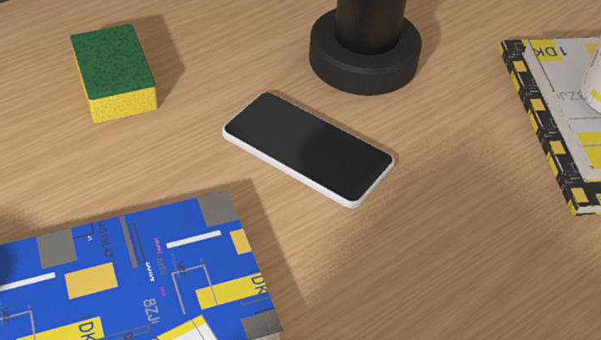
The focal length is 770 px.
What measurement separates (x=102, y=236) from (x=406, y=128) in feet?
0.99

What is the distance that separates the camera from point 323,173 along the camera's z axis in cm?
67.2

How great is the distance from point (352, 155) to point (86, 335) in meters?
0.28

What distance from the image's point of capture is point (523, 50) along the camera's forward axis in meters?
0.80

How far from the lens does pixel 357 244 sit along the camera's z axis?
63.2 cm

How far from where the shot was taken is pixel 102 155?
2.249 feet

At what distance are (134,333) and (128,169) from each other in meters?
0.18

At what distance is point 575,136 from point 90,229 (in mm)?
427

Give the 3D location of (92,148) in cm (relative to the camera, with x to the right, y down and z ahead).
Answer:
(-18.8, -1.9, 69.0)

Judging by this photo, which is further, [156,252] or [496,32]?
[496,32]

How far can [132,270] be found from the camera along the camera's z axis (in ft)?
1.88

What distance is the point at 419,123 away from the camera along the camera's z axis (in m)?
0.73

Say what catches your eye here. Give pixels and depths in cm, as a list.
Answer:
- phone (309, 149): 69.2 cm
- sponge (113, 72): 70.8 cm
- book (123, 287): 56.4 cm

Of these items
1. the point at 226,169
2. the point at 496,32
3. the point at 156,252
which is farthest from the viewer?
the point at 496,32

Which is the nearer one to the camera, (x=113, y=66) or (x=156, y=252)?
(x=156, y=252)

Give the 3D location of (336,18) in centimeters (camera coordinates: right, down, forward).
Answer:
(3.5, -14.8, 74.5)

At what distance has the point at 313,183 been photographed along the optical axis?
2.184ft

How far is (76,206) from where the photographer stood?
0.64m
